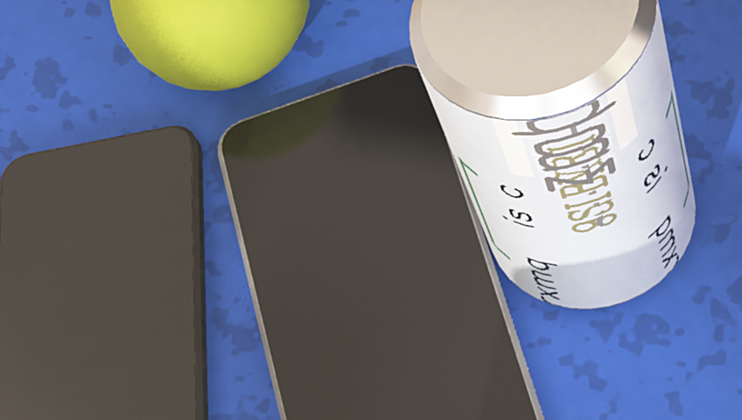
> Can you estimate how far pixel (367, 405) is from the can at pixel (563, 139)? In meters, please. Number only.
0.127
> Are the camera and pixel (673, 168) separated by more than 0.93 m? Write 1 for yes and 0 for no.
0
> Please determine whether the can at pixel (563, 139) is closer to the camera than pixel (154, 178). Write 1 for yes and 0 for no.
1
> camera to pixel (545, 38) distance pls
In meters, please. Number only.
0.467
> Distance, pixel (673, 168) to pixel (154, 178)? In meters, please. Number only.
0.188
